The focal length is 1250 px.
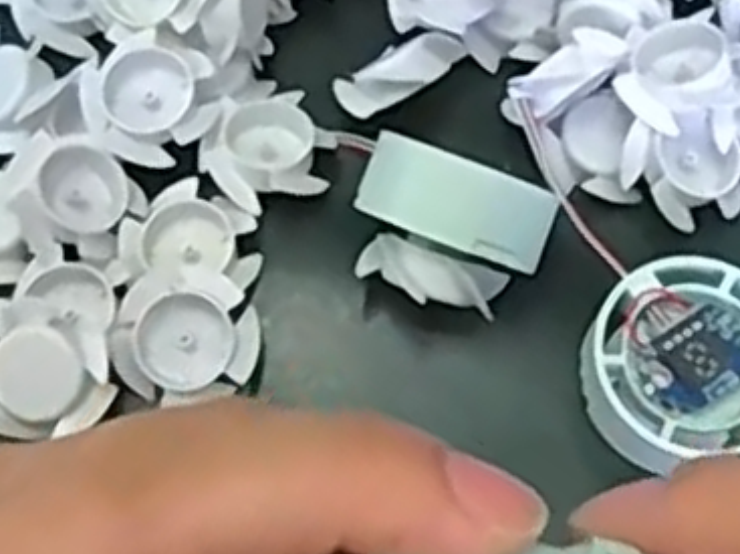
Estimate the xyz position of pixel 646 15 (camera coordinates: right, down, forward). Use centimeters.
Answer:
(8.5, -8.1, 38.0)

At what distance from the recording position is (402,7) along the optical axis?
0.39 metres

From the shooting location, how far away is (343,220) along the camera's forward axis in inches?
15.26

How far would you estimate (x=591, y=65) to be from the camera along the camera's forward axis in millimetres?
369

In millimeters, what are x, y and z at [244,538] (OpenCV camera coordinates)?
(-13, 27, 134)

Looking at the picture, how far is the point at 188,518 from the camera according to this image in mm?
134

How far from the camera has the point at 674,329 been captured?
33.8 centimetres

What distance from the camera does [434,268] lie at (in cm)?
35.1

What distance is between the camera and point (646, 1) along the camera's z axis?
1.250 ft

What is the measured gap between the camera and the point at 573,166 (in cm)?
38.6

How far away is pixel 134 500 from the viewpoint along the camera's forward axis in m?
0.14

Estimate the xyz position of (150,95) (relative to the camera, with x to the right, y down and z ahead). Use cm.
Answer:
(-6.8, -5.6, 38.3)

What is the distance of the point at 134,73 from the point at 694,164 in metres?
0.17
